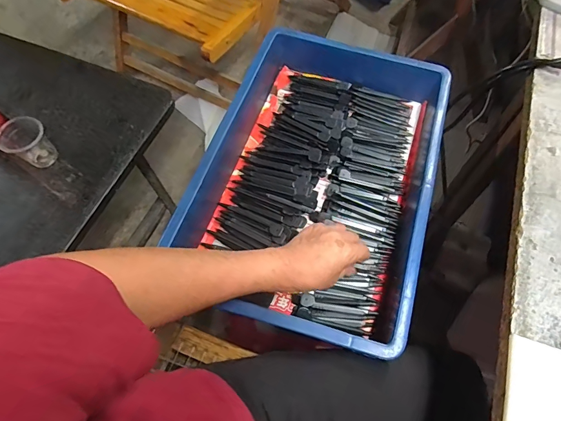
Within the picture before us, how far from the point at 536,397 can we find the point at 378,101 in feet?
1.555

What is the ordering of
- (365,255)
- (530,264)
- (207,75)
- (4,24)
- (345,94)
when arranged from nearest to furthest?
(530,264) → (365,255) → (345,94) → (207,75) → (4,24)

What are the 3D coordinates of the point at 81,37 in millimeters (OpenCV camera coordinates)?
(-671, -591, 1333)

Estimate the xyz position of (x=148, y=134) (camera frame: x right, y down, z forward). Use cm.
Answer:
(-18.5, -10.8, 54.5)

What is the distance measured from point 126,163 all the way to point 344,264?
12.92 inches

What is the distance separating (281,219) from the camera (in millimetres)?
496

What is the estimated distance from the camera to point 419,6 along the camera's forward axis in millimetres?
1242

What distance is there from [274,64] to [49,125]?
0.341 m

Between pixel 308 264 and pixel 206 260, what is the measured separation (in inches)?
4.31

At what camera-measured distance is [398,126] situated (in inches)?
22.85

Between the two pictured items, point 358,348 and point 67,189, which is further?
point 67,189

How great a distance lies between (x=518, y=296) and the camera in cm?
29.8

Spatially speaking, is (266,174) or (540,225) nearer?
(540,225)

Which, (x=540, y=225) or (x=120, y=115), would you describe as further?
(x=120, y=115)

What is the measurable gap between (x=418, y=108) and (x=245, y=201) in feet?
1.066

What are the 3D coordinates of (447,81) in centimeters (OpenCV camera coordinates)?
(24.7, -19.2, 52.4)

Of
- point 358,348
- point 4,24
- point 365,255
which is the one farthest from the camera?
point 4,24

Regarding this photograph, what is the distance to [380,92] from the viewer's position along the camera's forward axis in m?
0.608

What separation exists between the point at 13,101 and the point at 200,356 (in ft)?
1.511

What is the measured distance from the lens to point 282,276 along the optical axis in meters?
0.379

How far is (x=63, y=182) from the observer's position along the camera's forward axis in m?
0.512

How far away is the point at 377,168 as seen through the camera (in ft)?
1.755

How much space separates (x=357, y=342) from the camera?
0.373m
